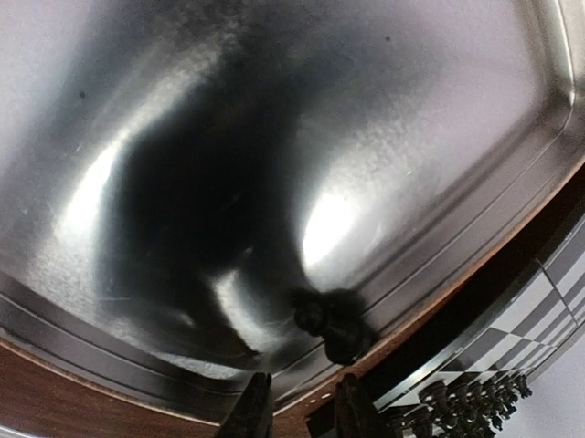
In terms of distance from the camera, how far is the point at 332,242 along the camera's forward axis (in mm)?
76

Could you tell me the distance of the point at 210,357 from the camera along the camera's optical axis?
92 mm

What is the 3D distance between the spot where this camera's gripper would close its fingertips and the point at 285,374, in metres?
0.01

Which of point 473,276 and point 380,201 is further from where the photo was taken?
point 473,276

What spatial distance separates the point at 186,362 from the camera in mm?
91

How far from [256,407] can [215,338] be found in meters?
0.03

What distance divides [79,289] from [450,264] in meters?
0.10

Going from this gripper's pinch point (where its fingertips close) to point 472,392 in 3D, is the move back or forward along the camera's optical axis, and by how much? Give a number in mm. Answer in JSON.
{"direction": "forward", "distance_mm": 62}

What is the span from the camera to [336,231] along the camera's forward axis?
2.93 inches

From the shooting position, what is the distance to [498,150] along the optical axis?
73 millimetres

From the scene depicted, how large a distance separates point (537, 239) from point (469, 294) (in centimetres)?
3.4

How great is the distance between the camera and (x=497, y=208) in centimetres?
8.1

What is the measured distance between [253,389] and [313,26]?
0.09m

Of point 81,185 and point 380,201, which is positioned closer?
point 81,185

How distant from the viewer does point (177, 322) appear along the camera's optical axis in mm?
79

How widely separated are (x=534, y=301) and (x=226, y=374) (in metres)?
0.14

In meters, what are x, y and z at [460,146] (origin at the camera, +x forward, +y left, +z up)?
(0.069, -0.040, 0.021)

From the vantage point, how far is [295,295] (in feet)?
0.28

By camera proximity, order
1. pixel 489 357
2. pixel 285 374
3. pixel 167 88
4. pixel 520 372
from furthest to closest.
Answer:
pixel 520 372 → pixel 489 357 → pixel 285 374 → pixel 167 88

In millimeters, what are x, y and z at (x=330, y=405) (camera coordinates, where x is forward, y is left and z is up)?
(140, -15, -91)

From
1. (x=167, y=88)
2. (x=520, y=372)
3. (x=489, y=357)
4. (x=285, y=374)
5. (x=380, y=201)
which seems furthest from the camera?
(x=520, y=372)

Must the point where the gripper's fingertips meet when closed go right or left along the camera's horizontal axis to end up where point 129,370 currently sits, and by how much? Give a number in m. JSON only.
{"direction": "left", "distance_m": 0.053}

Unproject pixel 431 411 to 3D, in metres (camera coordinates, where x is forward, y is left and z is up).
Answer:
(0.151, -0.079, -0.111)

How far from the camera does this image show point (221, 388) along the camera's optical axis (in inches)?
3.96

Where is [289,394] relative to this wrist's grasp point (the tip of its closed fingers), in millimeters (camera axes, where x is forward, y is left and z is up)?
(7, 5, -7)

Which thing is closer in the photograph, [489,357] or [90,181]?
[90,181]

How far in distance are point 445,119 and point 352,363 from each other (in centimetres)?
7.5
